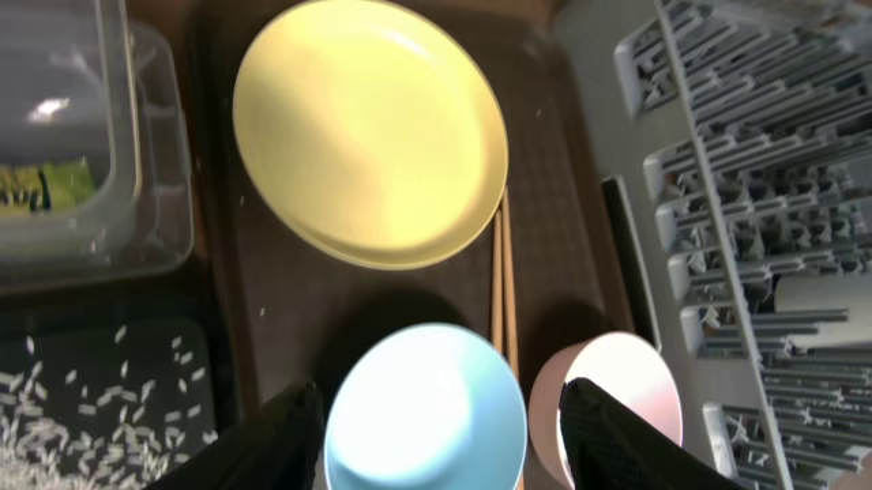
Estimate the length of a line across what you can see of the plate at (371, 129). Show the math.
Real size ~ 18.2 cm
Edges: (236, 134), (504, 134)
Size in the image = 504 - 236 = 268 px
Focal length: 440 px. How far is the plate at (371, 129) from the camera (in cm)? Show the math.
Distance = focal length * real size / size in the image = 440 * 18.2 / 268 = 29.9 cm
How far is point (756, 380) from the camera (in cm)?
29.0
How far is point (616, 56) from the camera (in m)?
0.353
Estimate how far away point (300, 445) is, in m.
0.081
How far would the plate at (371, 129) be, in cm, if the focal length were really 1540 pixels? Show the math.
Distance = focal length * real size / size in the image = 1540 * 18.2 / 268 = 104.6 cm
